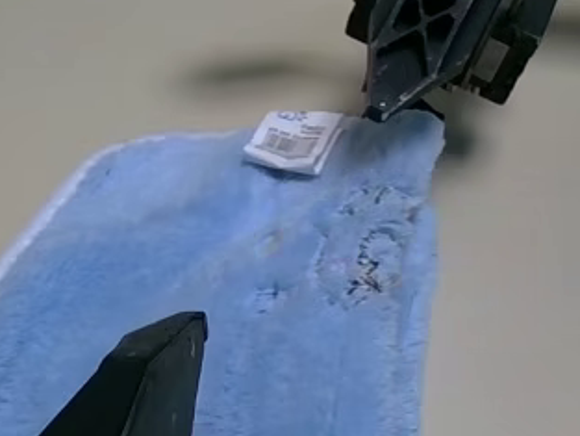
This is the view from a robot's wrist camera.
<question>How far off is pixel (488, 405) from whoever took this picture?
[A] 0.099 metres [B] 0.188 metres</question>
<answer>B</answer>
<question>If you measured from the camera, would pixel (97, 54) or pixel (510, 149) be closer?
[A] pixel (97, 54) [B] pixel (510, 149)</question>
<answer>B</answer>
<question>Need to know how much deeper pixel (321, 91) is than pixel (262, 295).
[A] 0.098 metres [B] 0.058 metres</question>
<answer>A</answer>
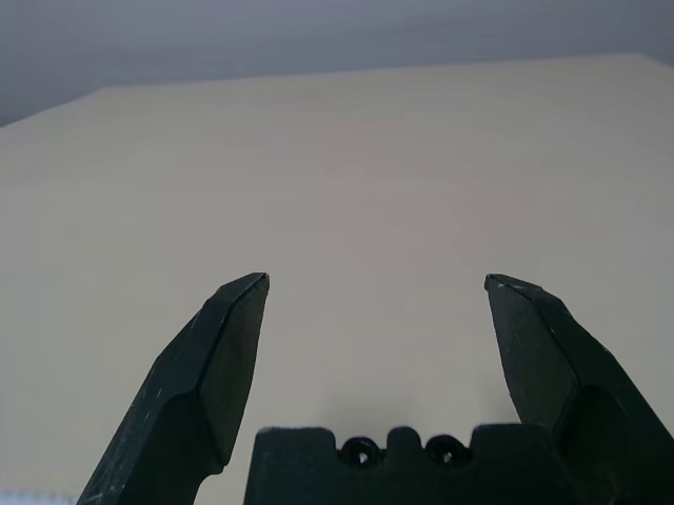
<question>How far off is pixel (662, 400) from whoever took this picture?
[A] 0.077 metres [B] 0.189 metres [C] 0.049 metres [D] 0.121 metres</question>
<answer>B</answer>
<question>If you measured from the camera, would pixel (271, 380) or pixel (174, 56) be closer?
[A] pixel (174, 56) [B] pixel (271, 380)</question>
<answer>B</answer>
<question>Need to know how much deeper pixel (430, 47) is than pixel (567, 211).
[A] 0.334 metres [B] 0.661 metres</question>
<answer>A</answer>
